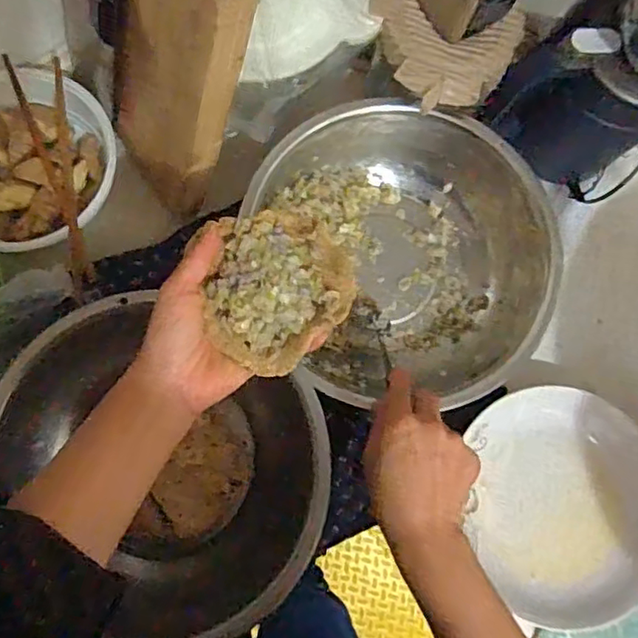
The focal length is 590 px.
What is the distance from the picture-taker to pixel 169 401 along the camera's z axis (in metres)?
0.35

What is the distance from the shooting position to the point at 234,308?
1.217 feet

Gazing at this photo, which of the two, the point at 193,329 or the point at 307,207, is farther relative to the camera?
the point at 307,207

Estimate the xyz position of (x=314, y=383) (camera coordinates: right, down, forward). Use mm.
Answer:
(-5, 50, 478)

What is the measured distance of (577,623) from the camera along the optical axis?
21.51 inches

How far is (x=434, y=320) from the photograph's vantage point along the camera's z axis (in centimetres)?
57.3

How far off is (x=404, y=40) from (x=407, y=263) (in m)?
0.20

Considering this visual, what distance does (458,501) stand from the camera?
0.41 metres

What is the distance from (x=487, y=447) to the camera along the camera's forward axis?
1.811ft

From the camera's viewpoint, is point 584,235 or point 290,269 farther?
point 584,235

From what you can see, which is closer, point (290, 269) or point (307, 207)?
point (290, 269)

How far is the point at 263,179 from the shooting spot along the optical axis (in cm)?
50.5

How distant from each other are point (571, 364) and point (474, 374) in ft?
0.48

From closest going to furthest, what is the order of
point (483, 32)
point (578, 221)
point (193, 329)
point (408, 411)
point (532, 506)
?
point (193, 329)
point (408, 411)
point (483, 32)
point (532, 506)
point (578, 221)

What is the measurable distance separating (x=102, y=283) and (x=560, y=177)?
459 millimetres

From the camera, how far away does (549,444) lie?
0.55 m

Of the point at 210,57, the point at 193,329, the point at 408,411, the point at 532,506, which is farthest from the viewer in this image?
the point at 532,506

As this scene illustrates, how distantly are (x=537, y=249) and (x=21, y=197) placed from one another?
1.518 feet

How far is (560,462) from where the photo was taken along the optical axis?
55.1cm

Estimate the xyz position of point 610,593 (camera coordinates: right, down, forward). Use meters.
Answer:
(0.246, 0.233, 0.548)

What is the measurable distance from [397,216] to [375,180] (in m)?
0.04

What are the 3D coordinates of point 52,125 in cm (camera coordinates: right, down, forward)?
(-25.9, -18.8, 53.3)

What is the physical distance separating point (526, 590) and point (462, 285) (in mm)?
270
